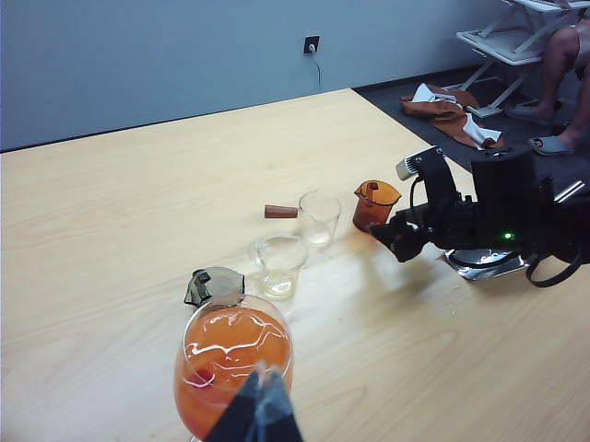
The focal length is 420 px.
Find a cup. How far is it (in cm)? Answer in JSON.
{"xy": [378, 195], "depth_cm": 62.6}
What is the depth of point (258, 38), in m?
2.137
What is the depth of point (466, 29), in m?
3.135
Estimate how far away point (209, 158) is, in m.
0.712
